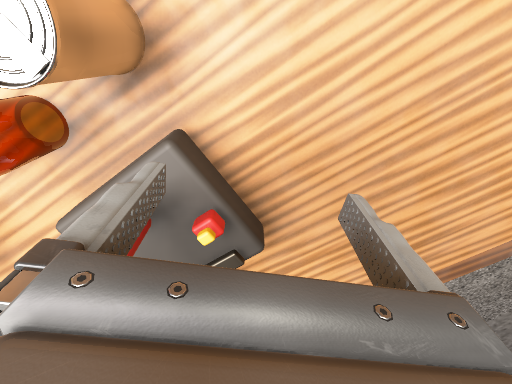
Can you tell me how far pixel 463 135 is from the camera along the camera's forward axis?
253mm

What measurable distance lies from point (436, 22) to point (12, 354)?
30.3 centimetres

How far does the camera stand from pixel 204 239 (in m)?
0.214

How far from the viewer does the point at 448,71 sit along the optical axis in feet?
0.735

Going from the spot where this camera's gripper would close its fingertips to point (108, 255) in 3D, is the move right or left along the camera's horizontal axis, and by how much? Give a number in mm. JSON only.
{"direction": "left", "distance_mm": 38}

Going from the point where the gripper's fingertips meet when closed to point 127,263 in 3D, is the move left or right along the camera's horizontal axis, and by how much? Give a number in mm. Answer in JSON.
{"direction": "left", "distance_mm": 32}

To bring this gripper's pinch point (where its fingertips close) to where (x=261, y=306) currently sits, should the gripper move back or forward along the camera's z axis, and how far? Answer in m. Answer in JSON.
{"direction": "back", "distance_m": 0.096}

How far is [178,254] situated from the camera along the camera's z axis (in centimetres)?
26.1

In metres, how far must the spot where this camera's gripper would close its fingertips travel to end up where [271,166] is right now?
0.118

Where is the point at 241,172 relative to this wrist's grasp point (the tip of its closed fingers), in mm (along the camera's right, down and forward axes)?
(-17, -22, 116)

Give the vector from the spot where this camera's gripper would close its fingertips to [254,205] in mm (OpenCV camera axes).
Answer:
(-3, 15, 137)

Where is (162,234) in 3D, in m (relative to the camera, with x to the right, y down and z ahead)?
(-0.094, 0.043, 0.248)

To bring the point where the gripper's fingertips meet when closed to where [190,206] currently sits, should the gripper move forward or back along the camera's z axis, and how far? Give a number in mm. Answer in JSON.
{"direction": "forward", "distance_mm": 80}

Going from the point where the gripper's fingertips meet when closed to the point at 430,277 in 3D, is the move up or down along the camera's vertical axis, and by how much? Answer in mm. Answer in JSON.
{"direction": "down", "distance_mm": 33}

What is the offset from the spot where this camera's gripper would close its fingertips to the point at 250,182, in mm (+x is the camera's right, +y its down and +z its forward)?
(-7, -11, 122)

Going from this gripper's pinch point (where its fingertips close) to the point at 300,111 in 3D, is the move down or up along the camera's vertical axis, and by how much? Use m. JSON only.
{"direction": "up", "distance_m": 0.078}

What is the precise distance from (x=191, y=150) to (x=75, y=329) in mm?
196

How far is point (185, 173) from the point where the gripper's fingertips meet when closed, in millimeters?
91

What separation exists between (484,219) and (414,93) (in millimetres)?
197

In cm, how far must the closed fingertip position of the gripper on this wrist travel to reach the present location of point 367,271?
7.3
